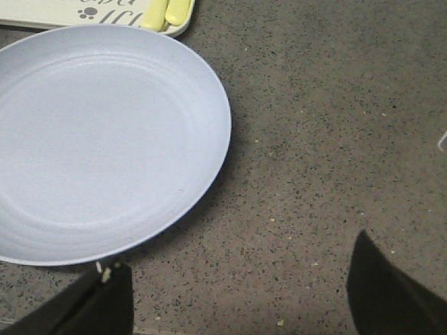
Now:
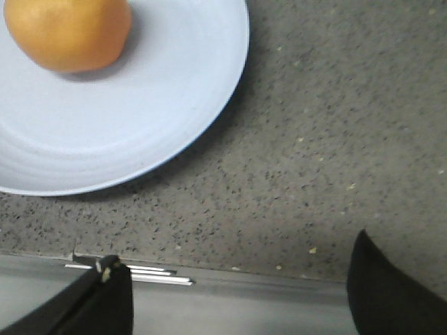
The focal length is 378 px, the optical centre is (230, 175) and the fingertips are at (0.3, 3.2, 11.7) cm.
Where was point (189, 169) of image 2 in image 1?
[173, 244]
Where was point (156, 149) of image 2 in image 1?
[145, 225]
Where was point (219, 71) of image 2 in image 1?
[204, 158]
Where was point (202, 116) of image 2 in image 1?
[187, 196]
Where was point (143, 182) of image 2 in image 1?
[131, 255]
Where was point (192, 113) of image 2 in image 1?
[179, 194]
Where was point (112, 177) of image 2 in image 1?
[103, 250]
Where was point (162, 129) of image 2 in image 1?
[151, 208]
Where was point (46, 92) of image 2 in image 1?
[50, 172]
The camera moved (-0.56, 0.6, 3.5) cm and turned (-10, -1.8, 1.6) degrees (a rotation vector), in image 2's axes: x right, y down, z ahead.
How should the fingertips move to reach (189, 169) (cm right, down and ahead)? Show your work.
Match in image 1: (173, 244)
Lens distortion: small
With the camera's turn undone = (173, 244) rotated by (10, 1.8, -1.6) degrees = (187, 178)
Disparity in y = 178 - 169 = 9 px, too small to triangulate
Depth by eye ≈ 24.4 cm
Right of the camera = (x - centre x) · depth / focal length = (189 - 230) · 24.4 / 378 = -2.6 cm
Down from the camera = (y - centre y) · depth / focal length = (169 - 175) · 24.4 / 378 = -0.4 cm
Offset = (right, down, depth) - fingertips = (-2.6, -0.4, 24.4) - (0.3, 3.2, 11.7) = (-2.9, -3.6, 12.7) cm
Between the fingers? no
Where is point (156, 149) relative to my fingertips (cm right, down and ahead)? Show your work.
Match in image 1: (145, 225)
Lens distortion: small
With the camera's turn undone = (145, 225) rotated by (10, 1.8, -1.6) degrees = (159, 161)
Disparity in y = 161 - 149 = 12 px
Pixels from centre = 161 - 175 = -14 px
Depth = (focal length · move down - pixels from centre · move ahead) / disparity = (378 · 0.6 - (-14) · 3.5) / 12 = (226.8 - (-49)) / 12 = 275.8 / 12 = 23.0 cm
Right of the camera = (x - centre x) · depth / focal length = (156 - 230) · 23.0 / 378 = -4.5 cm
Down from the camera = (y - centre y) · depth / focal length = (149 - 175) · 23.0 / 378 = -1.6 cm
Offset = (right, down, depth) - fingertips = (-4.5, -1.6, 23.0) - (0.3, 3.2, 11.7) = (-4.8, -4.8, 11.3) cm
Between the fingers? no
